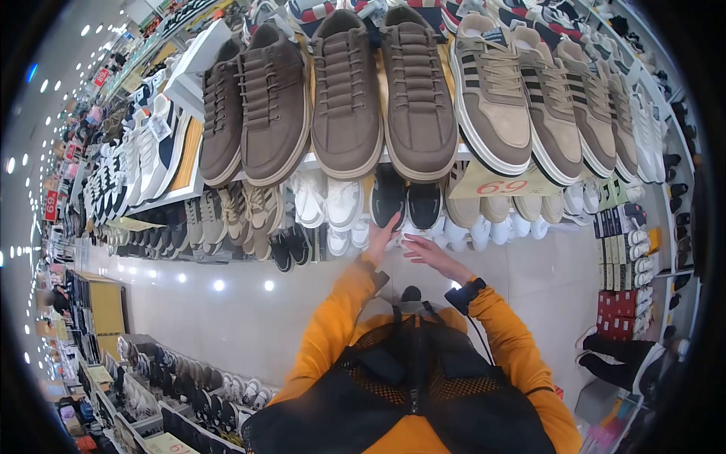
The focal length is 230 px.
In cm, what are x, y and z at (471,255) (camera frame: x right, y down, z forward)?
(71.6, 19.2, 129.3)

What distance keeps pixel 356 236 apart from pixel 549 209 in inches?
30.77

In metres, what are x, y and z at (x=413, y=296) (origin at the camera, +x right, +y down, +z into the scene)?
(0.351, 0.434, 1.329)

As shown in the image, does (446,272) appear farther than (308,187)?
No

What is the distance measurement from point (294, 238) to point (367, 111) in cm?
87.3

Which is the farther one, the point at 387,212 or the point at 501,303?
the point at 387,212

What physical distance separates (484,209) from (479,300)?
0.295 metres

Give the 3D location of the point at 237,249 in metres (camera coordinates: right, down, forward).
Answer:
(-0.623, 0.130, 1.119)

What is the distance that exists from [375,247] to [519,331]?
1.227 ft

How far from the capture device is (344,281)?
487 mm

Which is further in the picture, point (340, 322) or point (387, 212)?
point (387, 212)

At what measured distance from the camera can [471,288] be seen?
423 mm

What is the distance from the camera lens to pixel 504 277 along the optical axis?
48.70 inches

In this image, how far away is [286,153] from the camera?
29.5cm

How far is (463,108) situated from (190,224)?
0.941 metres

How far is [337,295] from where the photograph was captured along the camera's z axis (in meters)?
0.467

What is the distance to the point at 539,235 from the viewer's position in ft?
2.762

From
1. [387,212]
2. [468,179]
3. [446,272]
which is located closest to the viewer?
[468,179]

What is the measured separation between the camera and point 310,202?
65.7 centimetres

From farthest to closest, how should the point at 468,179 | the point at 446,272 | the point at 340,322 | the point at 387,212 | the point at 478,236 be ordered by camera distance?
the point at 478,236, the point at 387,212, the point at 446,272, the point at 340,322, the point at 468,179

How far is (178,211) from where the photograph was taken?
747 millimetres

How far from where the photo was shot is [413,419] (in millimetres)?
188

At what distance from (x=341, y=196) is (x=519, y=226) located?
83.1 centimetres
